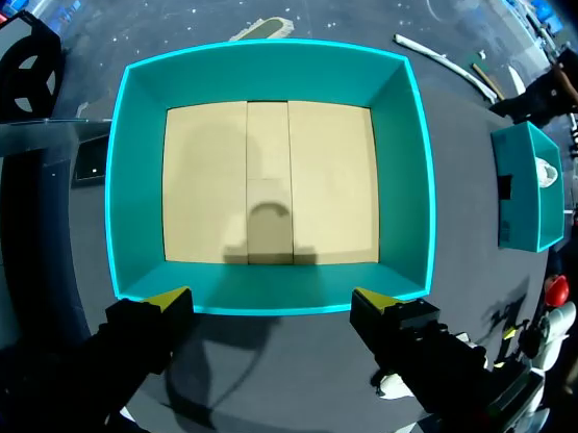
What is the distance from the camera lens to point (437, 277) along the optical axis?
0.364m

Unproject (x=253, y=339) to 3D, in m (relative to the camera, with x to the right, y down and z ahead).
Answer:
(-0.061, 0.219, 0.344)

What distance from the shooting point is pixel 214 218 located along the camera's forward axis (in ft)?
1.063

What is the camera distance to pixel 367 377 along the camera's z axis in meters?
0.362

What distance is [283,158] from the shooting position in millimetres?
329

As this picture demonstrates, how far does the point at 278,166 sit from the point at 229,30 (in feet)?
1.056

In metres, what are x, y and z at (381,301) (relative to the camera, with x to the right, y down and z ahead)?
(0.046, 0.042, 0.096)

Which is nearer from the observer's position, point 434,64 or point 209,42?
point 209,42

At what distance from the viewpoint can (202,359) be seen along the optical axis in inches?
13.35

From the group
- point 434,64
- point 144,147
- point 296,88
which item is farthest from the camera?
point 434,64

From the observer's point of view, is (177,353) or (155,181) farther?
(177,353)

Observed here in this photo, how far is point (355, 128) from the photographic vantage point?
335 millimetres

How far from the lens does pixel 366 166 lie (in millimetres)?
339

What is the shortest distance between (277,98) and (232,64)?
4.22 inches

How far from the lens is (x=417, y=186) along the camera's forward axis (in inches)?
9.21

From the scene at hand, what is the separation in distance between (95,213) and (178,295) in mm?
408

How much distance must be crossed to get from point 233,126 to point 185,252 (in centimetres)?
21.5

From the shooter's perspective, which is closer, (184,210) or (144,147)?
(144,147)

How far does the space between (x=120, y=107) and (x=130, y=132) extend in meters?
0.040

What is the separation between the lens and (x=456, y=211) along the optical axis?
1.189 feet

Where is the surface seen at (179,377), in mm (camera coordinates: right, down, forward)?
(-230, 350, 337)

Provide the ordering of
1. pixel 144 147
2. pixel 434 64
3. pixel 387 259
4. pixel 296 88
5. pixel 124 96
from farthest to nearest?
pixel 434 64 → pixel 387 259 → pixel 296 88 → pixel 144 147 → pixel 124 96

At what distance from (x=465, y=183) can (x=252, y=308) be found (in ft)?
1.561
